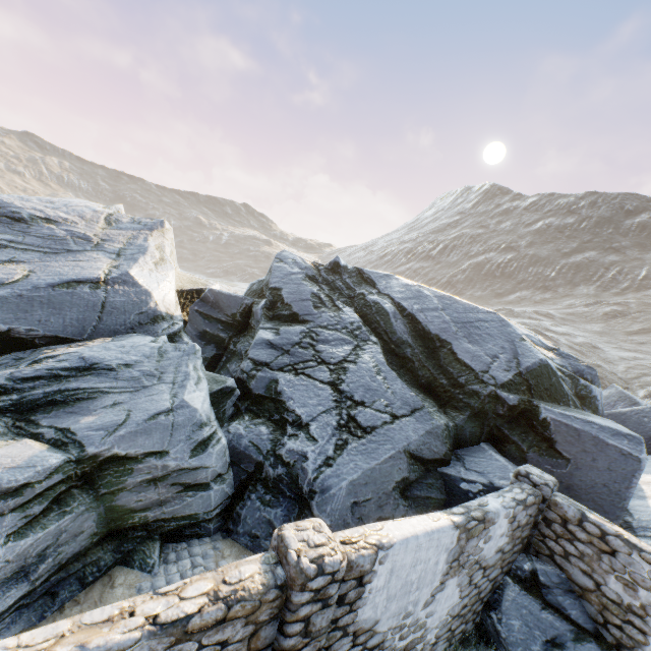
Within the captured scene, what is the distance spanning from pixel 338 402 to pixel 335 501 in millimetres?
2507

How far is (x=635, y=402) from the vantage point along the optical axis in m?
15.0

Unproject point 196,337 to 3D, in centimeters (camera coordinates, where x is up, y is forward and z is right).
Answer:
(-53, 1477, -584)

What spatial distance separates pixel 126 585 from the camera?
593 cm

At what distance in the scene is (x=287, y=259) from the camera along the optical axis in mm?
15070

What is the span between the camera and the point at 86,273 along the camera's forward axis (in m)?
10.2

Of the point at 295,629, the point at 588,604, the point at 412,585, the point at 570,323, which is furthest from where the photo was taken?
the point at 570,323

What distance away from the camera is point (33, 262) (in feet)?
34.2

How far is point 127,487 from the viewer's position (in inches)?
240

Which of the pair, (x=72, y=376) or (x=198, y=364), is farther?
(x=198, y=364)

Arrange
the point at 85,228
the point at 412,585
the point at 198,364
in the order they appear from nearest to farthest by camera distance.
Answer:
the point at 412,585
the point at 198,364
the point at 85,228

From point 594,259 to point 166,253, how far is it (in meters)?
80.2

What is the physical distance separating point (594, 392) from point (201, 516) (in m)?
13.9

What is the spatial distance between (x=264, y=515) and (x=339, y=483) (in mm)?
2032

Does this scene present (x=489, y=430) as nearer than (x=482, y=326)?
Yes

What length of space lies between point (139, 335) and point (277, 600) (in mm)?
8758

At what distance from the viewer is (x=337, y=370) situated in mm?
9555

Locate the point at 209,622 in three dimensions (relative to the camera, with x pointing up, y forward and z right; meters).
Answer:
(-2.74, 3.01, -1.08)

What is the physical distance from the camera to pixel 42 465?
5.08 meters

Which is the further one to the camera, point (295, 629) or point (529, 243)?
point (529, 243)

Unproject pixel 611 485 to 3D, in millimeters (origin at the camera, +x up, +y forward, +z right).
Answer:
(-4030, 8188, 7202)

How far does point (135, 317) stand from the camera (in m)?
10.6

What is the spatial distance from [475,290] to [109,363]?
73163 millimetres
